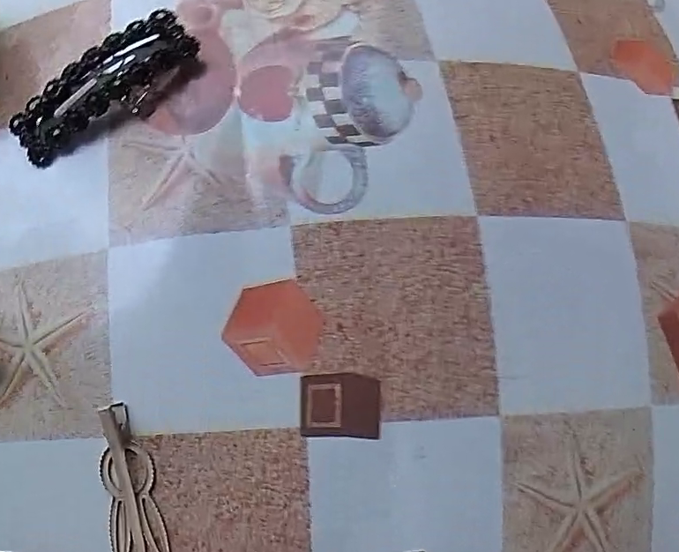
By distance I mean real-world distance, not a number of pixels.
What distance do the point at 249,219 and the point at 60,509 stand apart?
0.399 feet

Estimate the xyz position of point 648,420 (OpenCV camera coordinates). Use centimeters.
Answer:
(11.5, 4.2, 17.0)

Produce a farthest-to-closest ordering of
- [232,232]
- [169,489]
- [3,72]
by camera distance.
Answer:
[3,72]
[232,232]
[169,489]

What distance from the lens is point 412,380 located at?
17.2cm

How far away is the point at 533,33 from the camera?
0.689ft

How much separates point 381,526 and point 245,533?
4.4 cm

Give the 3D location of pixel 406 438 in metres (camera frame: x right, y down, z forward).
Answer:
(0.022, 0.050, 0.167)

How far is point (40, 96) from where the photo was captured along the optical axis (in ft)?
0.618

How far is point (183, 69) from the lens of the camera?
202mm

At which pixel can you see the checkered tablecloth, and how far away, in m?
(398, 310), 0.177 m

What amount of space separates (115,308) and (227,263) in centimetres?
4.2

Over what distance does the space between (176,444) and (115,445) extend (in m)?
0.021

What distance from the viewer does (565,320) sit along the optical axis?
178mm

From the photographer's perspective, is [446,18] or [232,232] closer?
[232,232]

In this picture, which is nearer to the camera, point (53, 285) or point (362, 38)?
point (53, 285)

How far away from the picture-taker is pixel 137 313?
0.575 ft

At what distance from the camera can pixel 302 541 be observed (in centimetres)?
15.7

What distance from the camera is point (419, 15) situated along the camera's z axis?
0.689ft
